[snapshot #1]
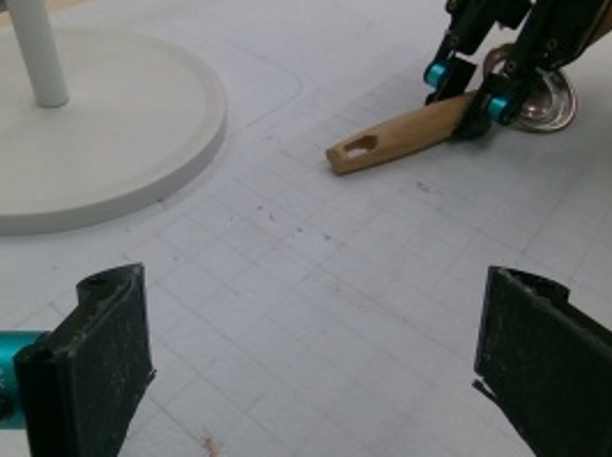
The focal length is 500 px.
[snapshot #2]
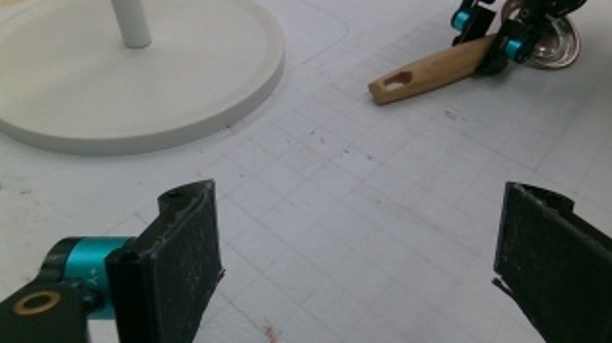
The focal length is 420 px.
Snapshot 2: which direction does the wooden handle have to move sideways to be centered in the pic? left
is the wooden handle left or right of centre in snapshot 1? right
